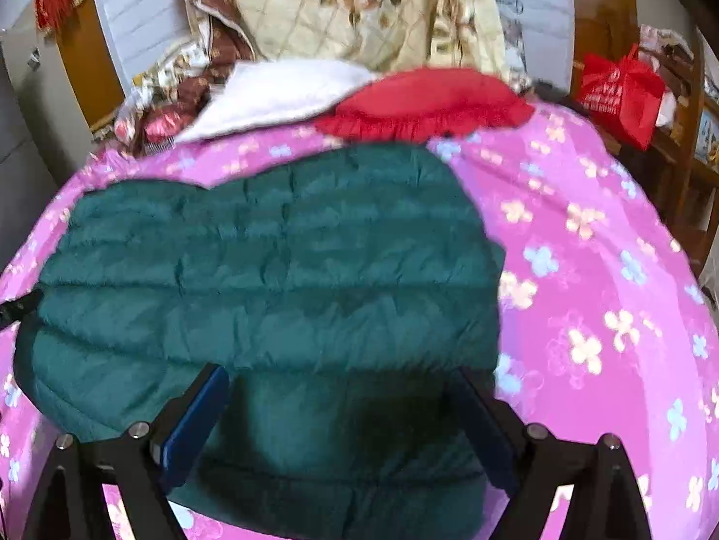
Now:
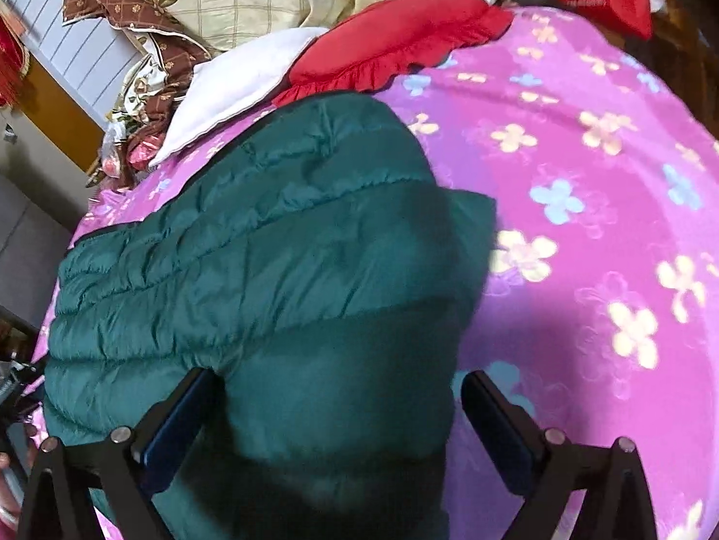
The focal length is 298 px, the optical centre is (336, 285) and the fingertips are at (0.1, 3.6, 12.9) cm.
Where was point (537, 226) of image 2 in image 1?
[525, 274]
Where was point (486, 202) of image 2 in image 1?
[502, 253]
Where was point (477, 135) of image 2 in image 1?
[490, 204]
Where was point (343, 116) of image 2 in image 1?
[429, 166]
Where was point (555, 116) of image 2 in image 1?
[549, 202]
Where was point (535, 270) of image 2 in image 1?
[522, 300]
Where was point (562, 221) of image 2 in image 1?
[542, 275]
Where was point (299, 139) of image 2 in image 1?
[380, 175]
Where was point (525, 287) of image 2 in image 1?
[514, 310]
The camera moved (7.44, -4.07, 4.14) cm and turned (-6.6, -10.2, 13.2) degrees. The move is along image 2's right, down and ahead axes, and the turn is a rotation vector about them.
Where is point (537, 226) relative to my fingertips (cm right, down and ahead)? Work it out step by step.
Match in image 1: (525, 274)
Lens distortion: too large to triangulate
Depth ≈ 14.8 cm
Right of the camera ≈ 12.2 cm
Down from the camera ≈ -3.6 cm
From the fingertips = (right, down, depth) - fingertips = (12.2, -3.6, 14.8) - (0.1, 3.6, 12.9) = (12.1, -7.2, 1.9) cm
Between the fingers? no
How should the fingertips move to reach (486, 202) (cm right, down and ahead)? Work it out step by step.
Match in image 1: (502, 253)
Lens distortion: too large to triangulate
Depth ≈ 14.3 cm
Right of the camera ≈ 8.2 cm
Down from the camera ≈ -4.5 cm
From the fingertips = (right, down, depth) - fingertips = (8.2, -4.5, 14.3) - (0.1, 3.6, 12.9) = (8.1, -8.1, 1.4) cm
Between the fingers? no
